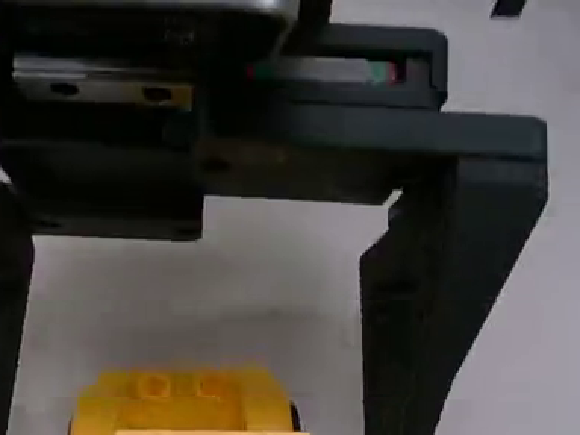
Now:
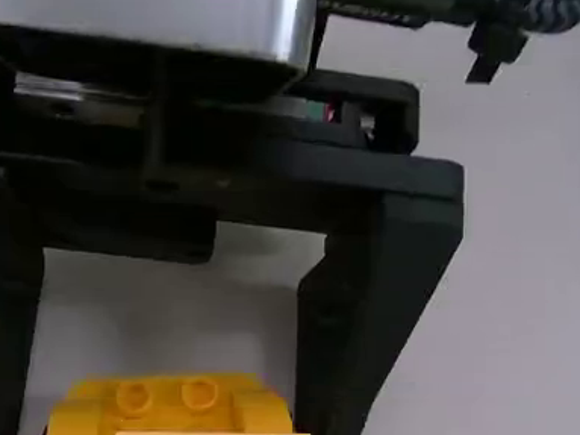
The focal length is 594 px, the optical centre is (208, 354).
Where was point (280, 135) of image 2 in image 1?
moved
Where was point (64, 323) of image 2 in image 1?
[35, 359]
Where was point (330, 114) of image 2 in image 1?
moved
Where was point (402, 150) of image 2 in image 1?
moved
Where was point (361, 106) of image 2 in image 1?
moved
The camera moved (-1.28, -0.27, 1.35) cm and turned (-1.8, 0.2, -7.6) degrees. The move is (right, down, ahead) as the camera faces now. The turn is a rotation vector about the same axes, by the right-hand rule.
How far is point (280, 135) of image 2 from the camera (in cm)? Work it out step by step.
Same point in image 1: it moved, so can't triangulate
Depth by eye ≈ 12.0 cm
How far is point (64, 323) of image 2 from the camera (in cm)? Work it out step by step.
Same point in image 1: (35, 359)
Lens distortion: small
With the camera's turn undone = (35, 359) rotated by (1.8, -0.2, 7.6) degrees = (35, 317)
Disparity in x = 35 - 64 = -29 px
Pixels from centre = 35 - 208 = -173 px
Depth = (focal length · move right - pixels from centre · move ahead) / disparity = (594 · (-1.28) - (-173) · 1.35) / (-29) = (-760.32 - (-233.55)) / (-29) = -526.77 / (-29) = 18.2 cm
